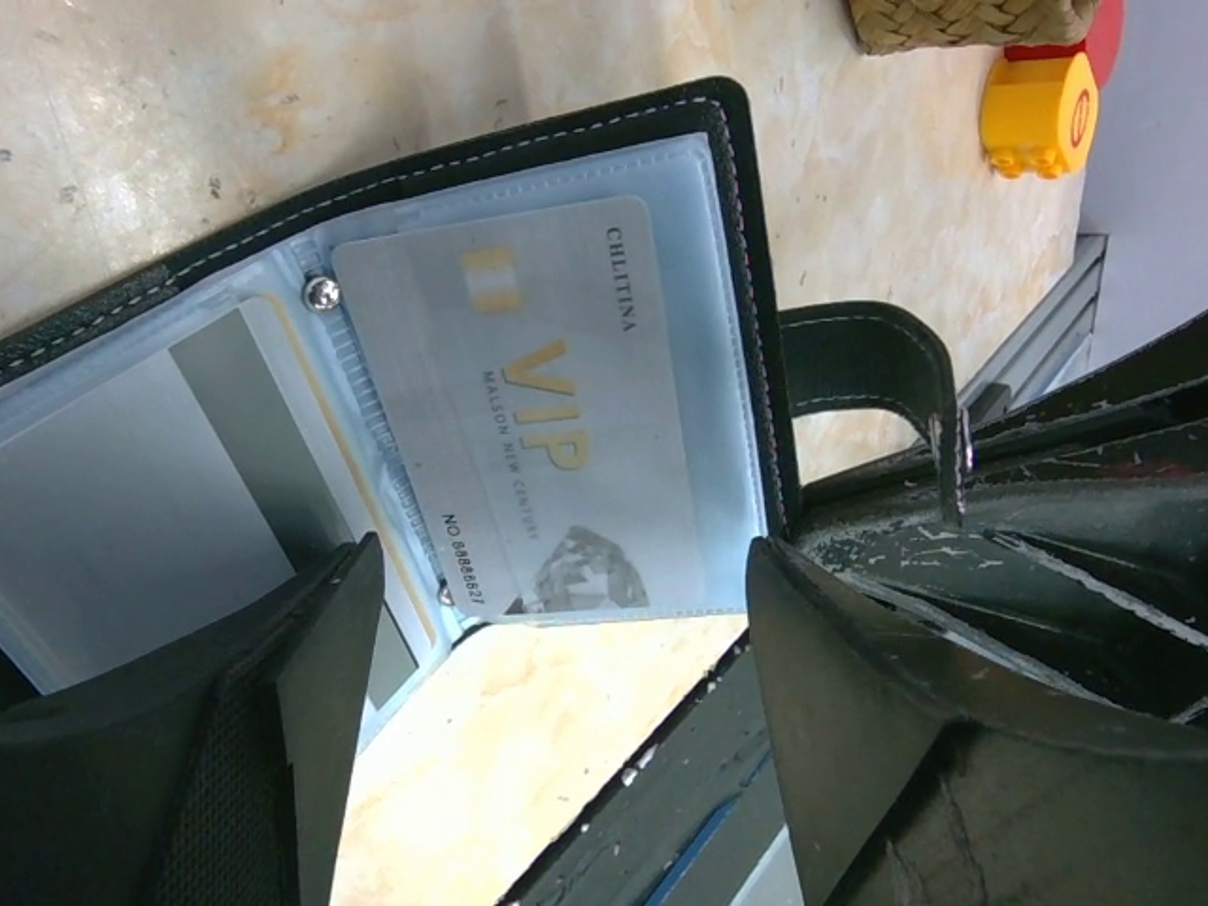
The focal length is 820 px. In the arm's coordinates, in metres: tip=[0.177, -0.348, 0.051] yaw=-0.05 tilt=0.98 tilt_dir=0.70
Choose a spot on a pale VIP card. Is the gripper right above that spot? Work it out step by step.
Pale VIP card: at (504, 306)
Spot straight below the gripper: (503, 538)
Offset right in the image ≈ -0.007 m
Offset up in the image ≈ 0.046 m
Image right, in the arm's axes = (cos(yaw), sin(yaw)) = (cos(-0.05), sin(-0.05)) = (0.999, -0.050)
Image up, in the arm's axes = (-sin(yaw), cos(yaw)) = (0.050, 0.999)
Move = offset right × image right + offset up × image up = -0.007 × (0.999, -0.050) + 0.046 × (0.050, 0.999) = (-0.005, 0.046) m
New position = tip + move = (0.177, -0.348) + (-0.005, 0.046) = (0.172, -0.302) m
Distance to move = √((-0.005)² + 0.046²) = 0.046 m
Lined up (within 0.02 m)? 0.046 ≥ 0.02, so no
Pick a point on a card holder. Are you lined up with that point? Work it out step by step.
Card holder: at (50, 508)
Spot straight below the gripper: (503, 538)
Offset right in the image ≈ -0.072 m
Offset up in the image ≈ 0.021 m
Image right, in the arm's axes = (cos(yaw), sin(yaw)) = (cos(-0.05), sin(-0.05)) = (0.999, -0.050)
Image up, in the arm's axes = (-sin(yaw), cos(yaw)) = (0.050, 0.999)
Move = offset right × image right + offset up × image up = -0.072 × (0.999, -0.050) + 0.021 × (0.050, 0.999) = (-0.071, 0.025) m
New position = tip + move = (0.177, -0.348) + (-0.071, 0.025) = (0.106, -0.323) m
Distance to move = √((-0.071)² + 0.025²) = 0.075 m
Lined up (within 0.02 m)? 0.075 ≥ 0.02, so no
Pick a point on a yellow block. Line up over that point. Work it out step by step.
Yellow block: at (1039, 104)
Spot straight below the gripper: (503, 538)
Offset right in the image ≈ 0.303 m
Offset up in the image ≈ 0.110 m
Image right, in the arm's axes = (cos(yaw), sin(yaw)) = (cos(-0.05), sin(-0.05)) = (0.999, -0.050)
Image up, in the arm's axes = (-sin(yaw), cos(yaw)) = (0.050, 0.999)
Move = offset right × image right + offset up × image up = 0.303 × (0.999, -0.050) + 0.110 × (0.050, 0.999) = (0.308, 0.095) m
New position = tip + move = (0.177, -0.348) + (0.308, 0.095) = (0.485, -0.253) m
Distance to move = √(0.308² + 0.095²) = 0.322 m
Lined up before moving (within 0.02 m)? 0.322 ≥ 0.02, so no
